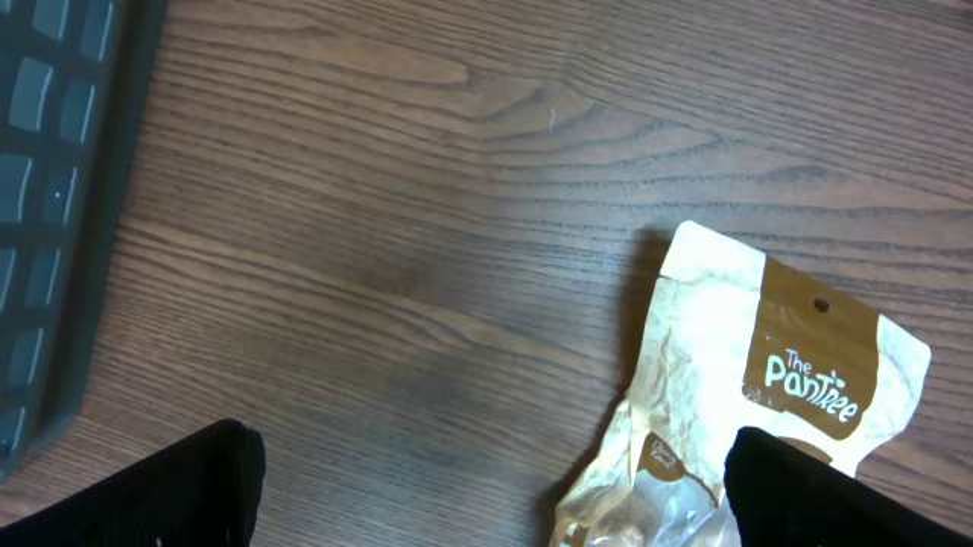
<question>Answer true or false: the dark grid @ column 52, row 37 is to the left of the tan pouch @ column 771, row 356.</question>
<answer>true</answer>
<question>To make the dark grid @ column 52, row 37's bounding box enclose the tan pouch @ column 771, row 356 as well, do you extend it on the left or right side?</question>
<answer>right</answer>
